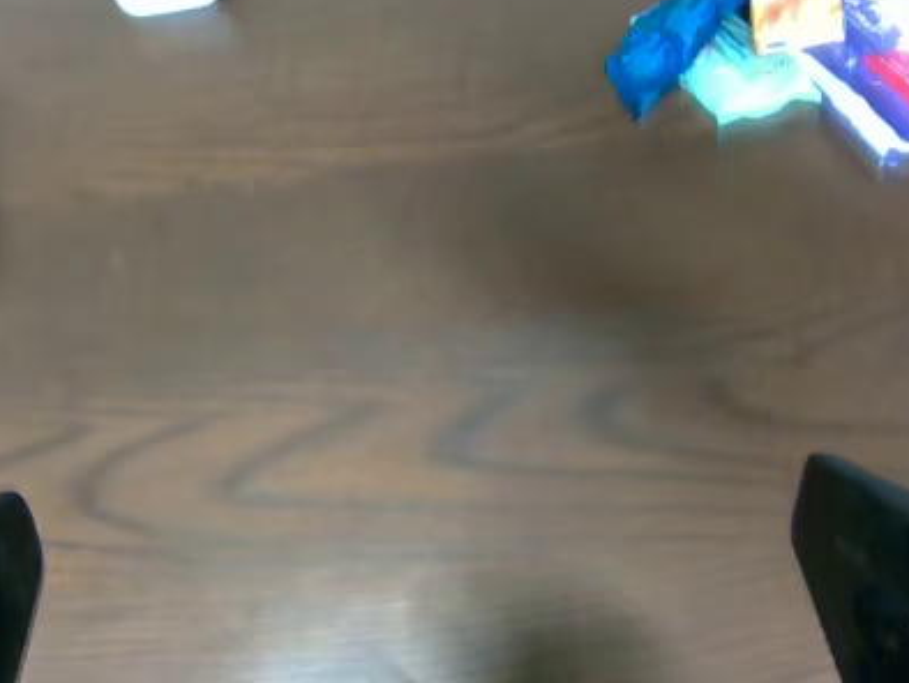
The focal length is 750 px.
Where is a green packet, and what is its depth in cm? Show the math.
Location: (741, 84)
Endpoints: (705, 49), (783, 106)
Size in the image = sqrt((783 - 705)**2 + (106 - 49)**2) = 97 px
Physical size ~ 6.7 cm
Distance from the camera = focal length * physical size / size in the image = 750 * 6.7 / 97 = 51.8 cm
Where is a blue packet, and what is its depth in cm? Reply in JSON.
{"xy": [670, 33], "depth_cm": 51.9}
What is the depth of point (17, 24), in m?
0.666
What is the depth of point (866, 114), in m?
0.496
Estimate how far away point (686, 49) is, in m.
0.519
